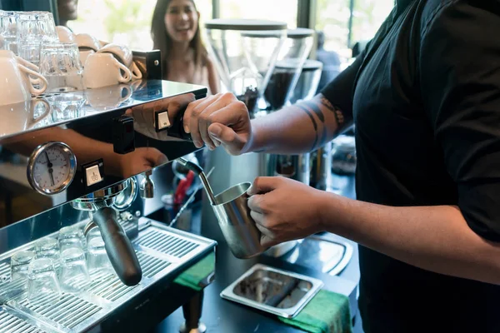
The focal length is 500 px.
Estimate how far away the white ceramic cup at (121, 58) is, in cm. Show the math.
Edge pixels: (103, 45), (142, 78)
Real size ≈ 9.1 cm
Size in pixels = √((142 − 103)² + (78 − 45)²) = 51 px
Depth = focal length × real size ÷ size in pixels = 500 × 9.1 ÷ 51 = 89.2 cm
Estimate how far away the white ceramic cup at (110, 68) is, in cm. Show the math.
Edge pixels: (83, 73), (131, 73)
Real size ≈ 8.2 cm
Size in pixels = 131 − 83 = 48 px
Depth = focal length × real size ÷ size in pixels = 500 × 8.2 ÷ 48 = 85.4 cm
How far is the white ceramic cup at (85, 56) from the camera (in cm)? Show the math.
Edge pixels: (93, 50), (81, 65)
Real size ≈ 3.5 cm
Size in pixels = √((93 − 81)² + (65 − 50)²) = 19 px
Depth = focal length × real size ÷ size in pixels = 500 × 3.5 ÷ 19 = 92.1 cm
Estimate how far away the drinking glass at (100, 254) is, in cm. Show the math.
Edge pixels: (96, 226), (114, 275)
Real size ≈ 8.9 cm
Size in pixels = √((114 − 96)² + (275 − 226)²) = 52 px
Depth = focal length × real size ÷ size in pixels = 500 × 8.9 ÷ 52 = 85.6 cm
